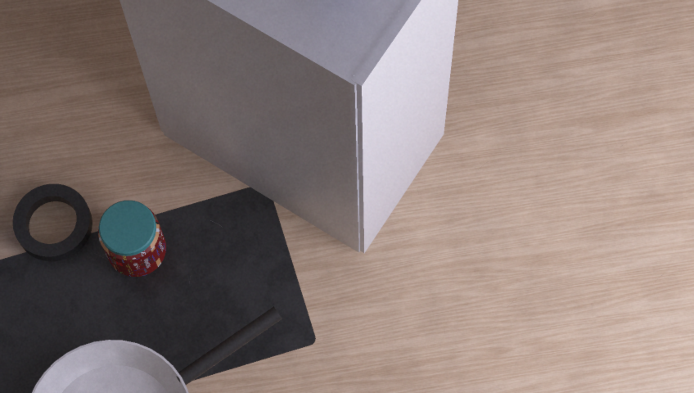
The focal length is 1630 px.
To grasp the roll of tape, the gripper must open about 0.11 meters.
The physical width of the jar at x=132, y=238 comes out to 0.09 meters.
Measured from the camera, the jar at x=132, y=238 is 2.33 meters away.
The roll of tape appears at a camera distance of 2.45 meters.
